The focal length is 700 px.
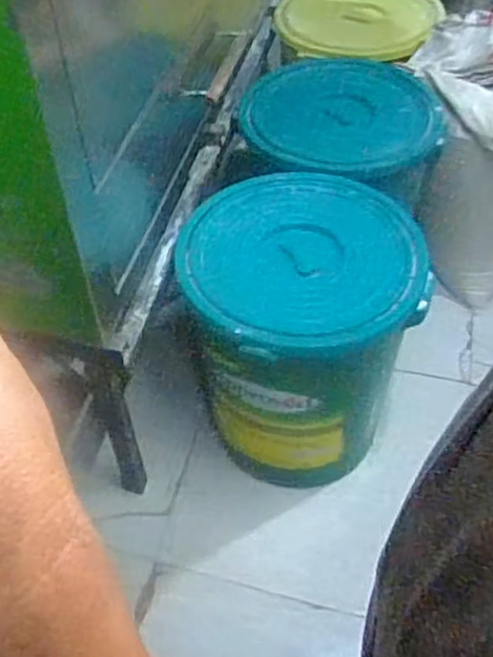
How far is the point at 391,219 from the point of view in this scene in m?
1.341

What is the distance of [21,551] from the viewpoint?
0.170 metres

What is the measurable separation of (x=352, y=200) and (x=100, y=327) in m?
0.552

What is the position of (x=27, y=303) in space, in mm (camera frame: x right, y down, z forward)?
(-356, -41, 1122)

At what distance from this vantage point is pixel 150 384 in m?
1.630

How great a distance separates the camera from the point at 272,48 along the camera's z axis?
6.083ft

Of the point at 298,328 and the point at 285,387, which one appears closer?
the point at 298,328

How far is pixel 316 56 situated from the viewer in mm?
1712

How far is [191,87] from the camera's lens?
1.337 m

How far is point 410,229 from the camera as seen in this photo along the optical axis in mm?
1329

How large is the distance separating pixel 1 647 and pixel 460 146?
4.959 ft

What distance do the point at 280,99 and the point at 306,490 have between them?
88.0 centimetres

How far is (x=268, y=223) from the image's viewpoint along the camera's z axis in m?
1.304

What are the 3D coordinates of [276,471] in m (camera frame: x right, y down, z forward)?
(0.063, 0.303, 1.522)

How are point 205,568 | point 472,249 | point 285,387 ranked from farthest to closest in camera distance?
point 472,249 > point 205,568 > point 285,387

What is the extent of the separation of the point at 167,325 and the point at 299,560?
612mm

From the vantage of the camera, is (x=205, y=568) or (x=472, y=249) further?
(x=472, y=249)

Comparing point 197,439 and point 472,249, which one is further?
point 472,249

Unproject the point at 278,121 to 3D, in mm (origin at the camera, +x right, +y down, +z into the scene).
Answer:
(69, -454, 1519)

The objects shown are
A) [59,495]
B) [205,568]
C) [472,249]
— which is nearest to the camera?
[59,495]

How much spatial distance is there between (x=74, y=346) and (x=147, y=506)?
485 millimetres

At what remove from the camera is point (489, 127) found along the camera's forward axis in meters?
1.510

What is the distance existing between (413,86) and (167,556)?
1179 mm
